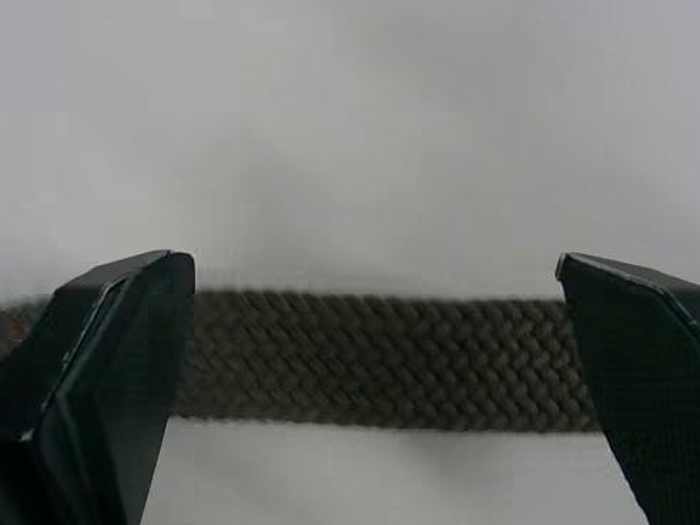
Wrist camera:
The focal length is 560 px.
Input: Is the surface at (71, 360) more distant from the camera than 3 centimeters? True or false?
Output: true
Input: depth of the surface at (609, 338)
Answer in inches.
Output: about 3.3 inches
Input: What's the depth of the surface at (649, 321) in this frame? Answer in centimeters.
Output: about 7.5 centimeters
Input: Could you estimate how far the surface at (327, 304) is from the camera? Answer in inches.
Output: about 5.5 inches
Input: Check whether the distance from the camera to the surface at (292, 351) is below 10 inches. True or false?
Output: true
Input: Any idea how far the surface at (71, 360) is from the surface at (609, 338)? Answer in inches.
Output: about 2.9 inches
